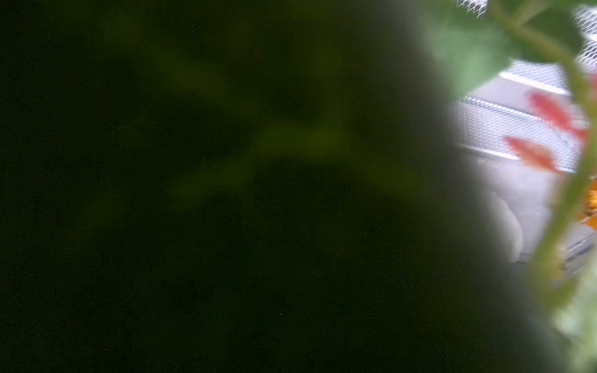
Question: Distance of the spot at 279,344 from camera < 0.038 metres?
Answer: no

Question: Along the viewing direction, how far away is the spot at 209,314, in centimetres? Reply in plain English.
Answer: Measured from the camera, the spot at 209,314 is 5.7 centimetres away.

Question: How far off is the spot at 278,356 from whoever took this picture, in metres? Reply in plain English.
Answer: The distance from the camera to the spot at 278,356 is 0.059 metres.

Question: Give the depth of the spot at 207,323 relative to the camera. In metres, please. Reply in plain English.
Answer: From where the picture was taken, the spot at 207,323 is about 0.057 metres away.

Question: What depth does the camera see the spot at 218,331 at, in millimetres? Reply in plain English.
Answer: Seen from the camera, the spot at 218,331 lies at a depth of 57 millimetres.

